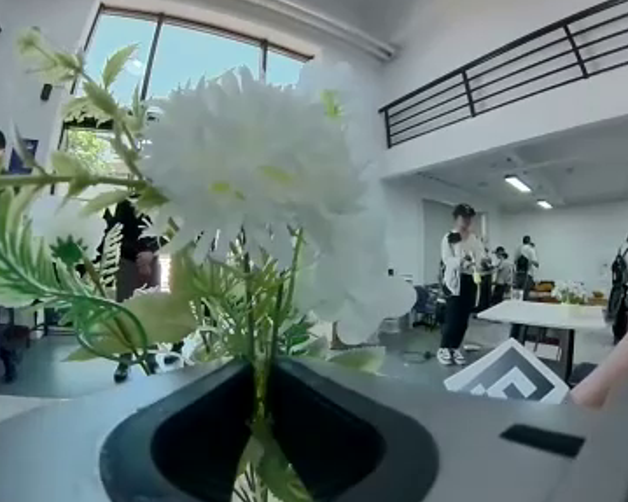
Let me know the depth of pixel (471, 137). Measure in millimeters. approximately 3272 mm
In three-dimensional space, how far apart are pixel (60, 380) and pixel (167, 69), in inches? approximately 150.4 in
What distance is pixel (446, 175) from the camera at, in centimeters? approximately 492.1 cm
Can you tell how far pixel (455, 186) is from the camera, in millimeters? approximately 5635 mm
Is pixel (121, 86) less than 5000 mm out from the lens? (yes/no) yes
